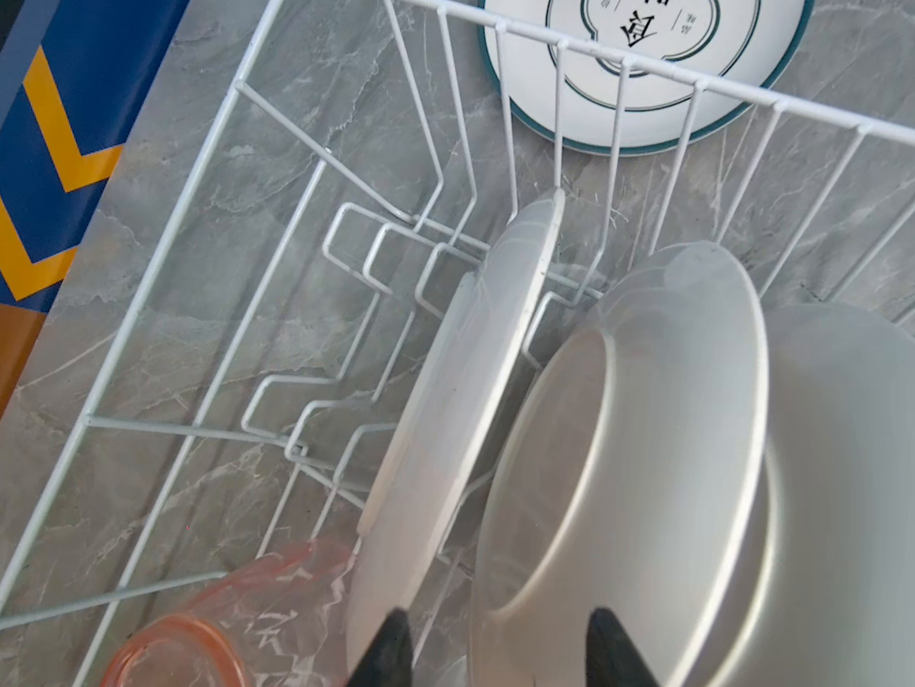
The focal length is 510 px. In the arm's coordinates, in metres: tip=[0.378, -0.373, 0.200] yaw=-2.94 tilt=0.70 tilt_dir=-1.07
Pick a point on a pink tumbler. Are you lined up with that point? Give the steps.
Pink tumbler: pixel (222, 685)
Going straight down, the gripper lands at: (539, 581)
Error right in the image: about -0.115 m
Error up in the image: about -0.041 m
Image right, in the arm's axes = (cos(yaw), sin(yaw)) = (cos(-2.94), sin(-2.94)) = (-0.980, -0.200)
Image up, in the arm's axes = (-sin(yaw), cos(yaw)) = (0.200, -0.980)
Move = error right * image right + error up * image up = -0.115 * (-0.980, -0.200) + (-0.041) * (0.200, -0.980) = (0.105, 0.063) m
New position = tip + move = (0.378, -0.373) + (0.105, 0.063) = (0.483, -0.310) m
Distance to move = sqrt(0.105^2 + 0.063^2) = 0.122 m
Lined up (within 0.02 m)? 0.122 >= 0.02, so no
